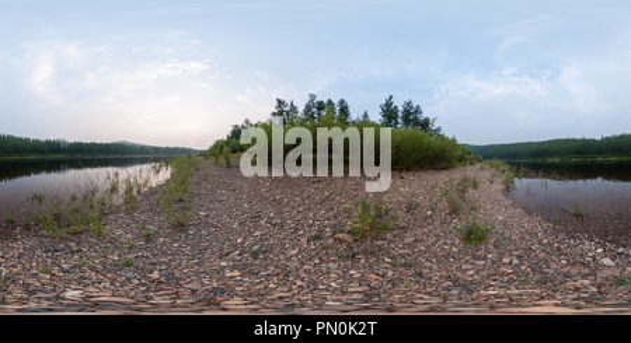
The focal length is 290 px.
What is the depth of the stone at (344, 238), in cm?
543.4
